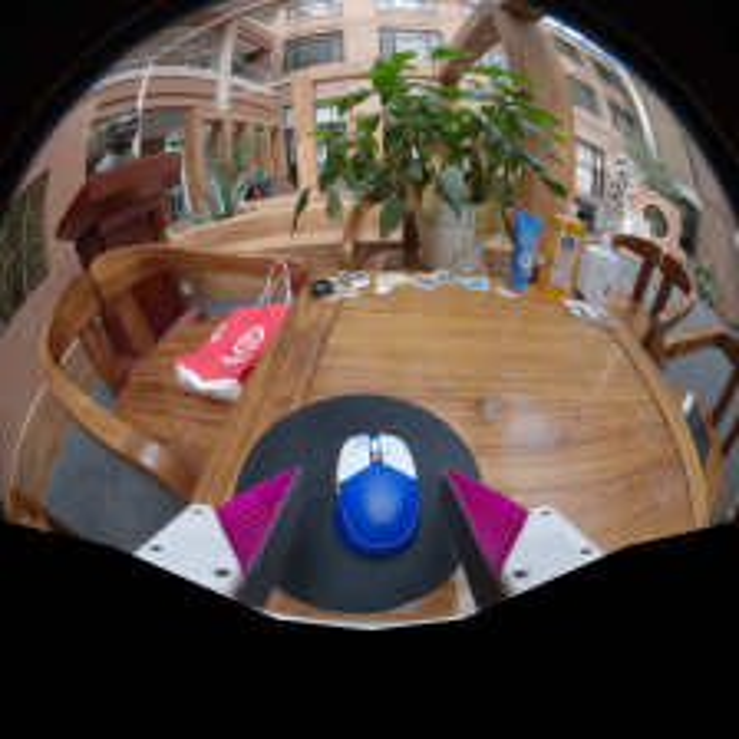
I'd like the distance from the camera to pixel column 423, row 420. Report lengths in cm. Approx. 27.8 cm
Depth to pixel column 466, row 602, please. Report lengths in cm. Approx. 14.6 cm
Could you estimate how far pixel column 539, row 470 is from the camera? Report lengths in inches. Approx. 8.9 in
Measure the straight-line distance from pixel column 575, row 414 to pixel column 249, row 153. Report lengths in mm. Approx. 6551 mm
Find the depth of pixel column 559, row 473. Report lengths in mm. Approx. 221 mm
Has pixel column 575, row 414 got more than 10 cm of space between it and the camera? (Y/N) Y
